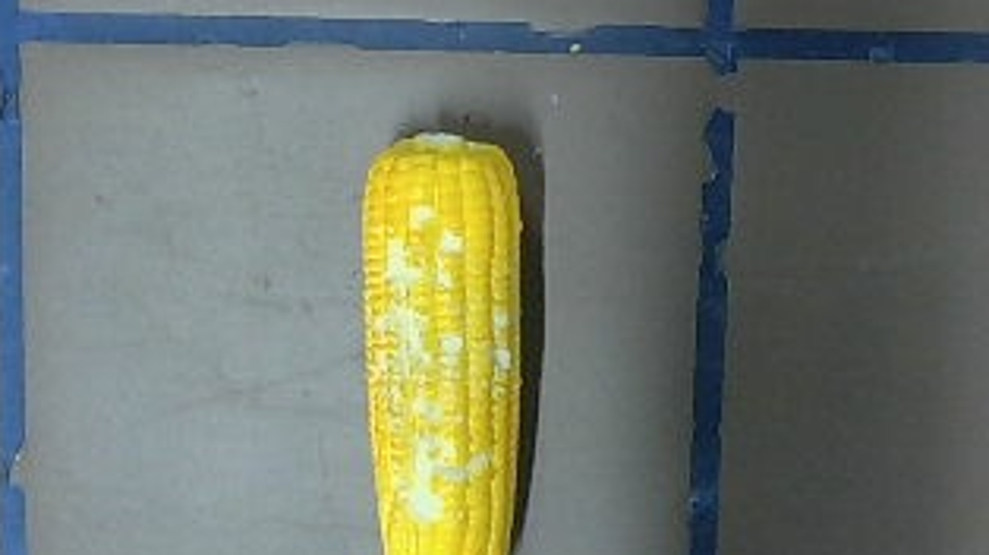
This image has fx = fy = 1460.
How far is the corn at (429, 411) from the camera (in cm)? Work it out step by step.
Real size ≈ 5.2 cm
Edges: (370, 411), (518, 411)
Apparent size = 518 − 370 = 148 px
Distance = focal length × real size / apparent size = 1460 × 5.2 / 148 = 51.3 cm
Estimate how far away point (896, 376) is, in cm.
55.3
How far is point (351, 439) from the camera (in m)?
0.56
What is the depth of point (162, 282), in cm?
55.8
